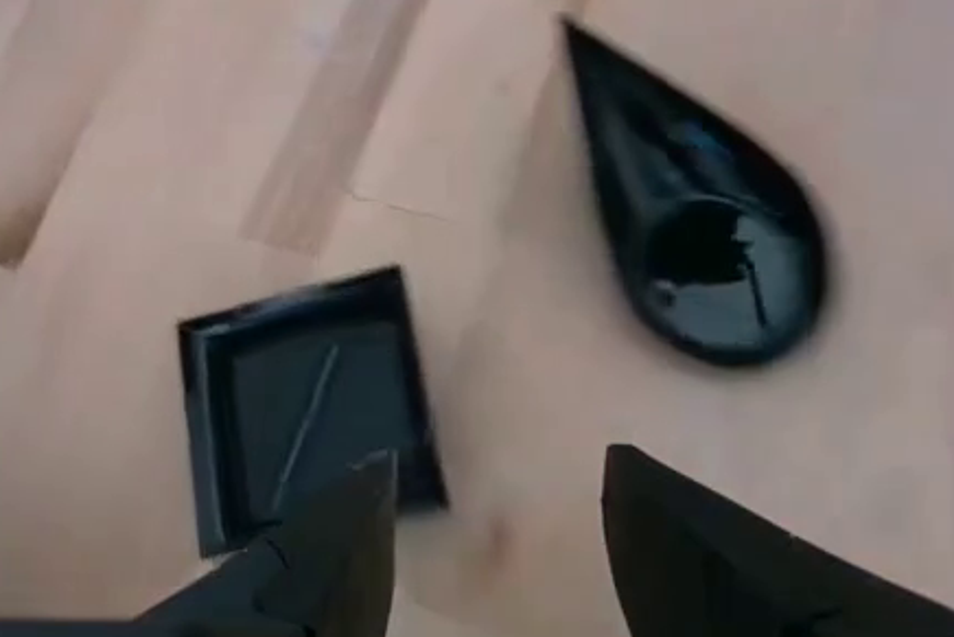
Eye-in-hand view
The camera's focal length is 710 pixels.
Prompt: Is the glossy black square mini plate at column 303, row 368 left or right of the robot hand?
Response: Easy: left.

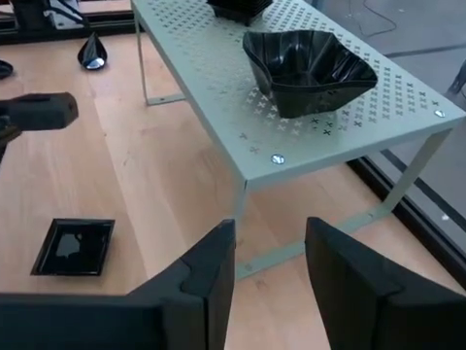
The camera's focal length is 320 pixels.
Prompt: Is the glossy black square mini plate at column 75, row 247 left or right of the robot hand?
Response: Easy: left.

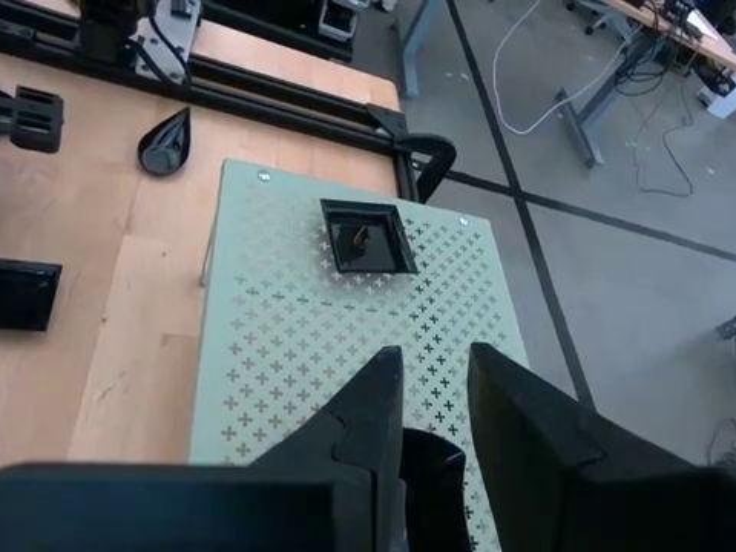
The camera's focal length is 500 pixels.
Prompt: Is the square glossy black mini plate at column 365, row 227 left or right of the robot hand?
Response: Easy: left.

